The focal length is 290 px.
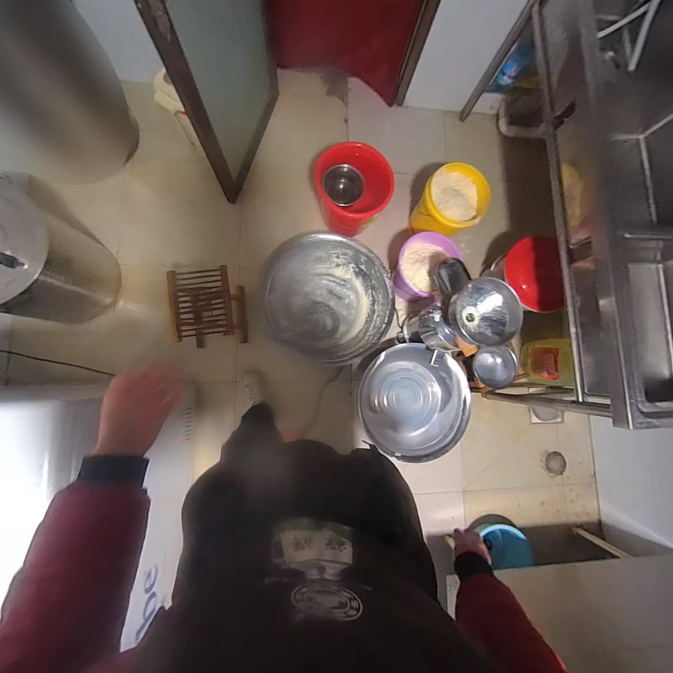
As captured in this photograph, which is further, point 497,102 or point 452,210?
point 497,102

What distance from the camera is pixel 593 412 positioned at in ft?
3.222

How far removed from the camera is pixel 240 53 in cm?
125.9

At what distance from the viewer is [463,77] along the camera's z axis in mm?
1532

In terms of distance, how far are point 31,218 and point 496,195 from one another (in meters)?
2.324

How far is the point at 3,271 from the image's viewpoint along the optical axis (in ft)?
3.328

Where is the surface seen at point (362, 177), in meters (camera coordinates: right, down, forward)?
(0.112, -0.699, 1.270)

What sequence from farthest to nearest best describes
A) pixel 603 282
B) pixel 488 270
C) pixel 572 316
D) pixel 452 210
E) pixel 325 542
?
pixel 488 270 → pixel 452 210 → pixel 572 316 → pixel 603 282 → pixel 325 542

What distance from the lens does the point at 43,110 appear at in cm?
122.4

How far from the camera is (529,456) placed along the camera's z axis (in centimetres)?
159.8

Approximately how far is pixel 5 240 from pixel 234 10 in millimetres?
1227

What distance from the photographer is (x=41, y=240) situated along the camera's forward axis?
105.3 cm

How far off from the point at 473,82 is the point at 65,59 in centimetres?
187.7

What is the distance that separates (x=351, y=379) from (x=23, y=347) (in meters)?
1.604

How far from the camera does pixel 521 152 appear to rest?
5.061ft

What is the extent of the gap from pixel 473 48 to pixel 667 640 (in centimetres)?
269.8

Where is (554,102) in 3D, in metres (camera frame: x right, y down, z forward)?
(0.864, -0.927, 1.144)

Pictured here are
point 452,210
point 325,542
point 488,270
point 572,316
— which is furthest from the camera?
point 488,270

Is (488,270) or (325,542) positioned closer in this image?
(325,542)

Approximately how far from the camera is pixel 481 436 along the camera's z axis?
1.601 m

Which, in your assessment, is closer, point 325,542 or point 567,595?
point 325,542

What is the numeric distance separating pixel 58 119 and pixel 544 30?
81.33 inches

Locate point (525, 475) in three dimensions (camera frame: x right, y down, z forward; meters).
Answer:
(1.031, 0.762, 1.580)
